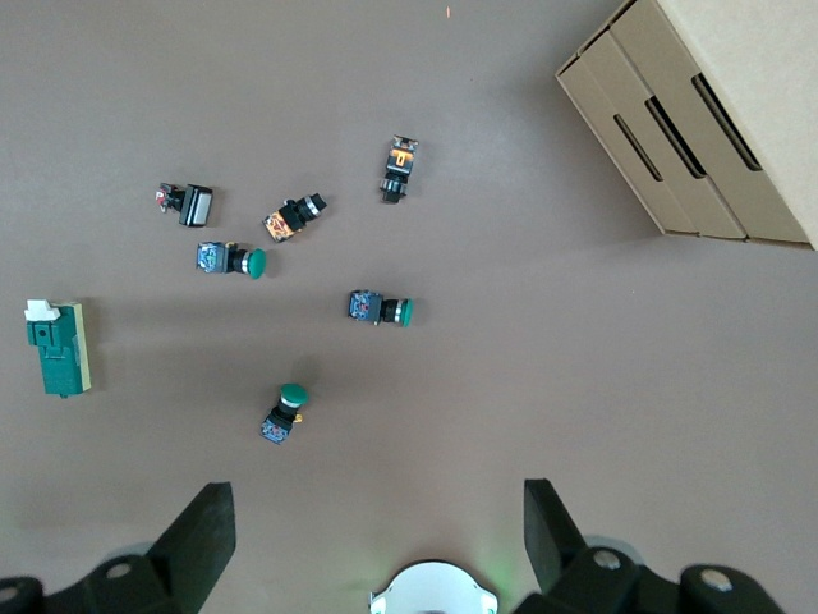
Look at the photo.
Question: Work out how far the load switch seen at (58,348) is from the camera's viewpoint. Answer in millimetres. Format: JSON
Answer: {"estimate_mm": 632}

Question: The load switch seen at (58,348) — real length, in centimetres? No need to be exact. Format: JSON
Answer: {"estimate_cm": 13}

